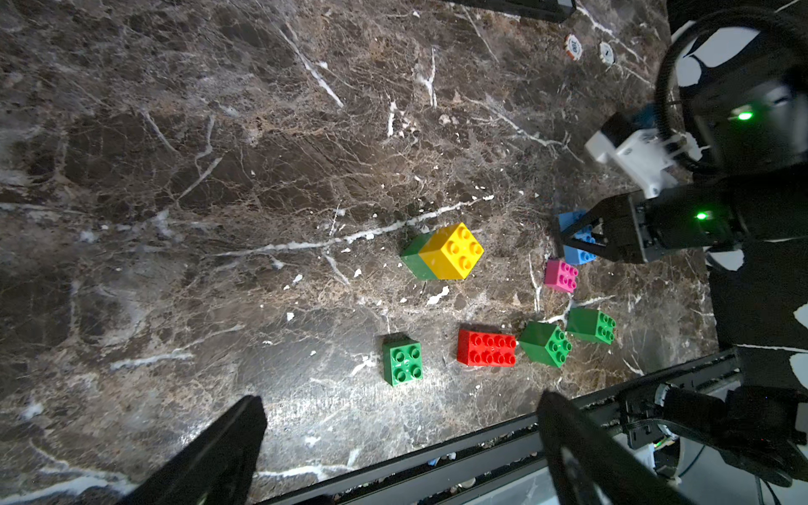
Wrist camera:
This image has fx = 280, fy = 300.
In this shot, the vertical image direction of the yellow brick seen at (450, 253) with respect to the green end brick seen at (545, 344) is up.
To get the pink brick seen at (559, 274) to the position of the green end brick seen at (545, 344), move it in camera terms 44mm to the left, 67mm down and 49mm back.
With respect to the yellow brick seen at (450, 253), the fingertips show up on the left side of the frame.
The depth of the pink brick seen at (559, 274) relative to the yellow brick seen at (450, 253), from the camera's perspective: farther.
